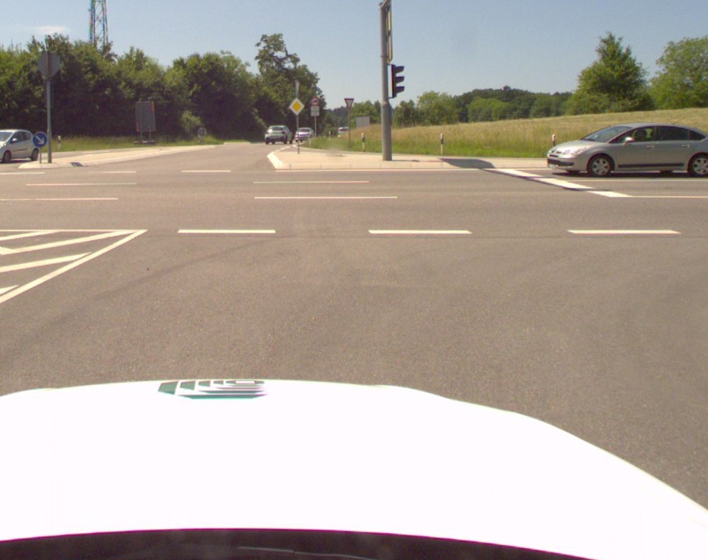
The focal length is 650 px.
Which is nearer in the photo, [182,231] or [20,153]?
[182,231]

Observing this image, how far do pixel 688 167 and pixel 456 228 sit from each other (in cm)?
1200

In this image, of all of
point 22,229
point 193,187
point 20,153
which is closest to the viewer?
point 22,229

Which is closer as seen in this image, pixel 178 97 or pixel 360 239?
pixel 360 239

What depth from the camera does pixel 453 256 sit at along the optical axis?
8483 millimetres

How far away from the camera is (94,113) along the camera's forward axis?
5668 centimetres

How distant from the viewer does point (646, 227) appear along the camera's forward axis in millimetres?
11144

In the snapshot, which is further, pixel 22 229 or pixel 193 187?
pixel 193 187

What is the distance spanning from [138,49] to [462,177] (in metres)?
59.7

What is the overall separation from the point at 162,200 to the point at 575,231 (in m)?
7.67

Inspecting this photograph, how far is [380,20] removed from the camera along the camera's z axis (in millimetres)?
22548

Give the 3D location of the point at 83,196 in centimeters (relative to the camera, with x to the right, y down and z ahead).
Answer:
(-609, -170, 1381)

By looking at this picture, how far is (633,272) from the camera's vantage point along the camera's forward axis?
7.96 m

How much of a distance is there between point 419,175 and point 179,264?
1318 cm

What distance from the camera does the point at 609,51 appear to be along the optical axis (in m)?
81.4

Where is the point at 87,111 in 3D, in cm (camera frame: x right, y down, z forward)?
(-2466, -1483, 5576)

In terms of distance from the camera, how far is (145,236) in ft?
30.3

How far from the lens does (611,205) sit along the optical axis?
13.7 m

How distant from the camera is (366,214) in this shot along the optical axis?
1193cm

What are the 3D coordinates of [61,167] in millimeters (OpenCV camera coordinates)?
(-10595, -3745, 21945)

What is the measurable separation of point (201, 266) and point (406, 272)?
226 cm

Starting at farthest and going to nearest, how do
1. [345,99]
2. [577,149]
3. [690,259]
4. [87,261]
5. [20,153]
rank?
[345,99], [20,153], [577,149], [690,259], [87,261]

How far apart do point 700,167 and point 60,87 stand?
1937 inches
